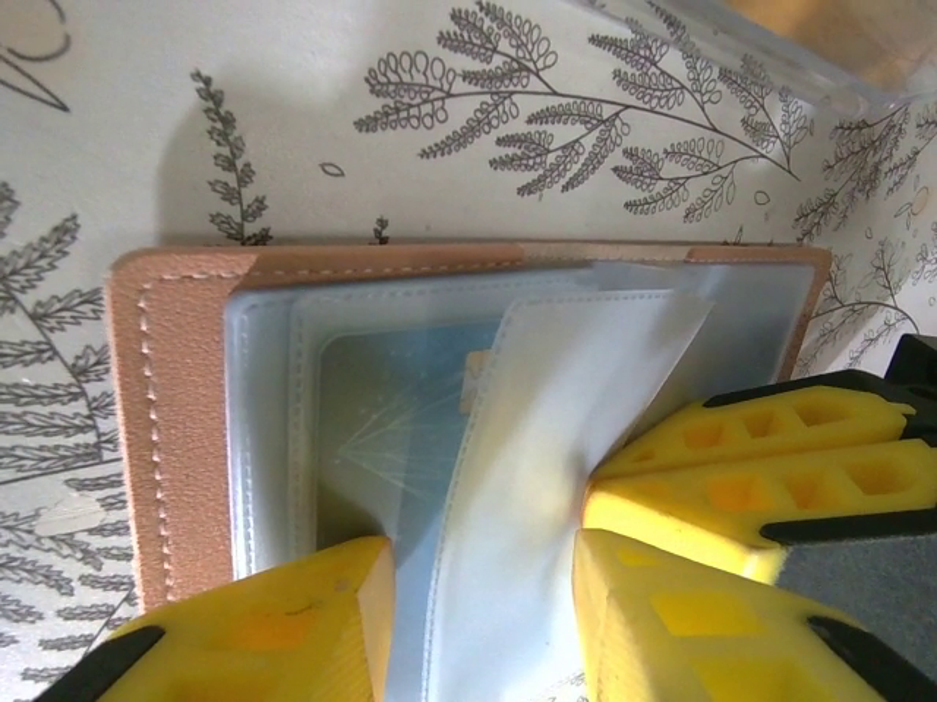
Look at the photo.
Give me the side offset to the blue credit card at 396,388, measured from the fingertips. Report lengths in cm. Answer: Around 1.4cm left.
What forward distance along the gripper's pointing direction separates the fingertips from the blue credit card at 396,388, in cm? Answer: 0.7cm.
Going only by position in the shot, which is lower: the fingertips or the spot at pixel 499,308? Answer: The fingertips are lower in the shot.
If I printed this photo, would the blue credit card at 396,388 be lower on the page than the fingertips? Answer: No.
